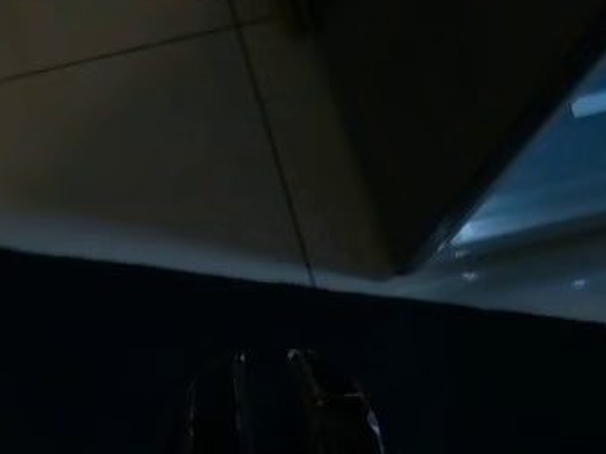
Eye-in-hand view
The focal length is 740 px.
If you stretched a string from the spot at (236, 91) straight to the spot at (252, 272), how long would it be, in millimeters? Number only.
217
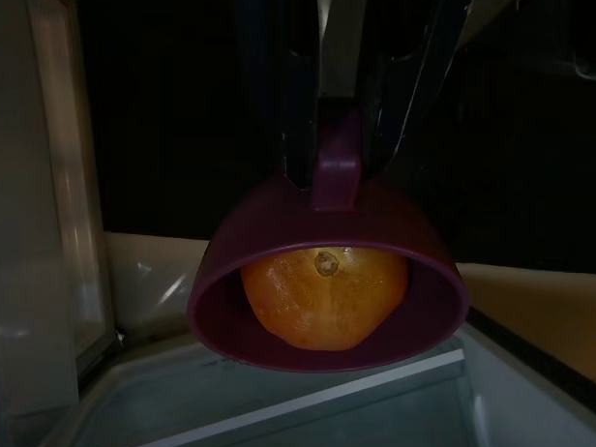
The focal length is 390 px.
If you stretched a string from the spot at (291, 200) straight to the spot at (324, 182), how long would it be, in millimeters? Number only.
13
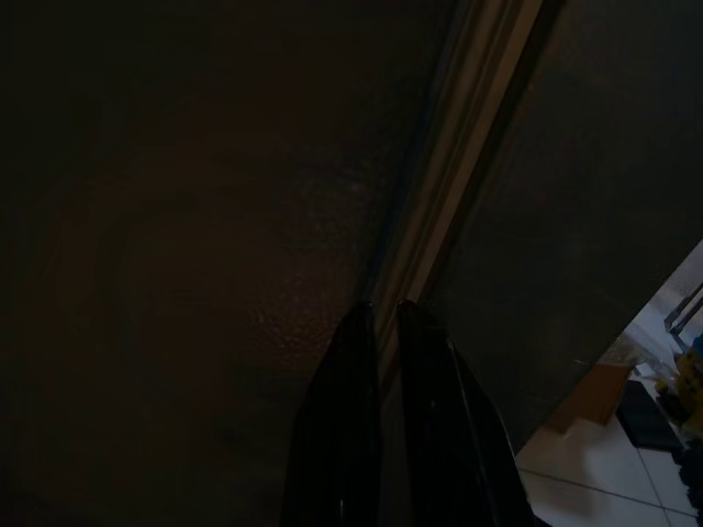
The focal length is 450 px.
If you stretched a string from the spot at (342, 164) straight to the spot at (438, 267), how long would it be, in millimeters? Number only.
32
